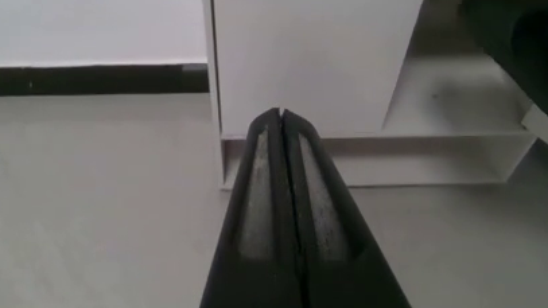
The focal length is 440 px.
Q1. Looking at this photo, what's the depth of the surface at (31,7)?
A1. 24.2 inches

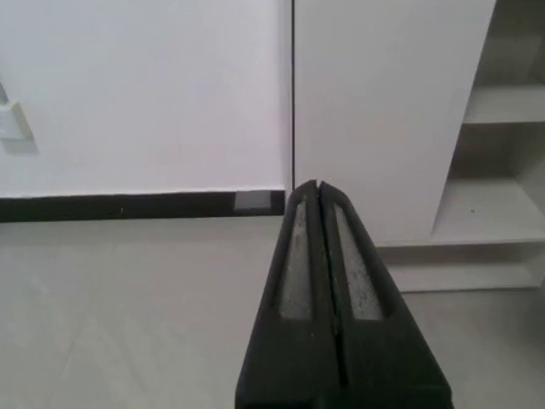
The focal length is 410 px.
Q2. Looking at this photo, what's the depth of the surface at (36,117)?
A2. 27.4 inches

